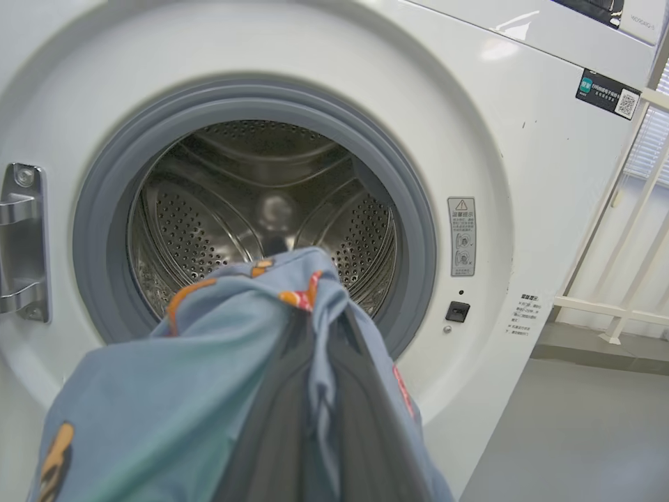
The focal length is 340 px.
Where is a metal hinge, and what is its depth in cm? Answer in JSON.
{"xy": [13, 215], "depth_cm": 25.3}
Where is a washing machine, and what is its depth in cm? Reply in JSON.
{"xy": [137, 141], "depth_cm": 26.5}
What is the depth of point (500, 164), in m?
0.292
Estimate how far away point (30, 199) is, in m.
0.264
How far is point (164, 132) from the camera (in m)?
0.264
